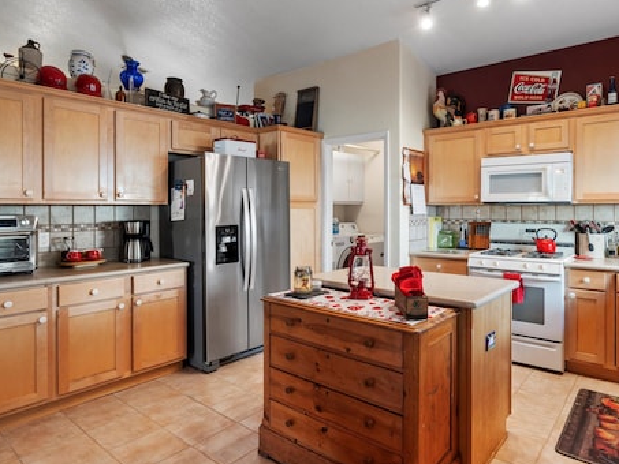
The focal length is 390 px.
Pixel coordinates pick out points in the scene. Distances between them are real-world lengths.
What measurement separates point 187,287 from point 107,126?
1.42 meters

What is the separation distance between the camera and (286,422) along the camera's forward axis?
2.09 m

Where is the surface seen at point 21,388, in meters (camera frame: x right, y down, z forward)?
(-1.76, 0.96, 2.66)

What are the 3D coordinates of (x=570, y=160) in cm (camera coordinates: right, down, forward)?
(227, -62, 320)

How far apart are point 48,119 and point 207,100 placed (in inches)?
57.0

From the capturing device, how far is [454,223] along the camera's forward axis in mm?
4242

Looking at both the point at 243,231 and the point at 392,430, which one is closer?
the point at 392,430

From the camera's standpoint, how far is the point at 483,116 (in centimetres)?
382

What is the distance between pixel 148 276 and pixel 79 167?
95 cm

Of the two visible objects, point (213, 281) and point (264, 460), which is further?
point (213, 281)

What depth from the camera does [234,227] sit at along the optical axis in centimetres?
345

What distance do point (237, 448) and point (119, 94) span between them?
110 inches

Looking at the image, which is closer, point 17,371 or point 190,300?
point 17,371

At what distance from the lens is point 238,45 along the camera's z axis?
401 centimetres

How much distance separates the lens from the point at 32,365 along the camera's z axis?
8.82ft

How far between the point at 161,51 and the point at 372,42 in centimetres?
222

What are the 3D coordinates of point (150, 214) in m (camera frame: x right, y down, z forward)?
(-1.46, -0.17, 3.84)

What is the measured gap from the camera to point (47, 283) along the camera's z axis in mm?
2705

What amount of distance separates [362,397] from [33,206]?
9.49 feet

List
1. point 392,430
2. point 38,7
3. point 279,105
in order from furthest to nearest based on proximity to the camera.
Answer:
point 279,105 > point 38,7 > point 392,430

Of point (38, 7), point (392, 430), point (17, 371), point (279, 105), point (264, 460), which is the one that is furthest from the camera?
point (279, 105)

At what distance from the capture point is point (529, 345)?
125 inches

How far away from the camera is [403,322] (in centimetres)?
162
